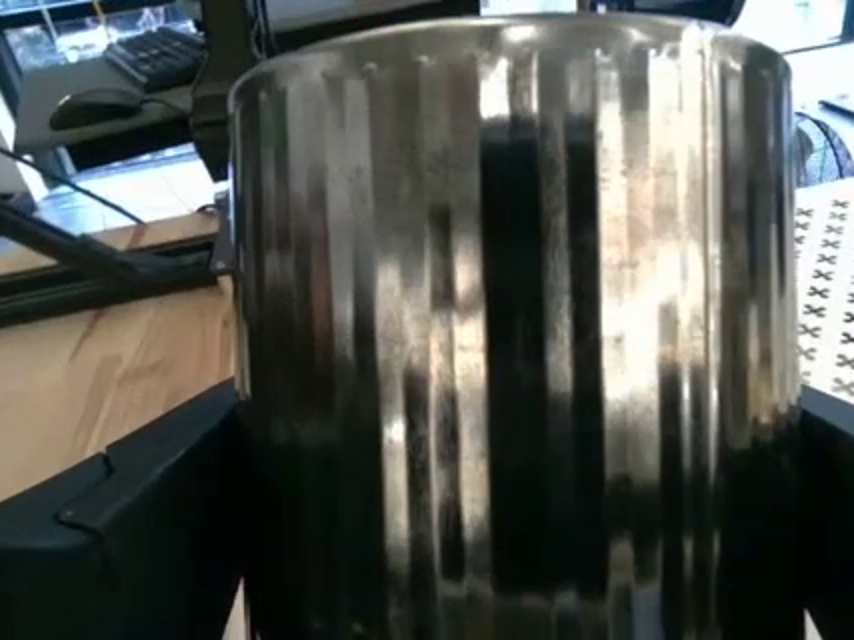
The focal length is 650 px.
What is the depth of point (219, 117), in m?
0.515
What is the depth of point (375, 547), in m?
0.066
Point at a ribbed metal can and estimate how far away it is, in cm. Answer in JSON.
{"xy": [515, 173], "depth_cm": 6.3}
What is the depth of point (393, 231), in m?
0.065
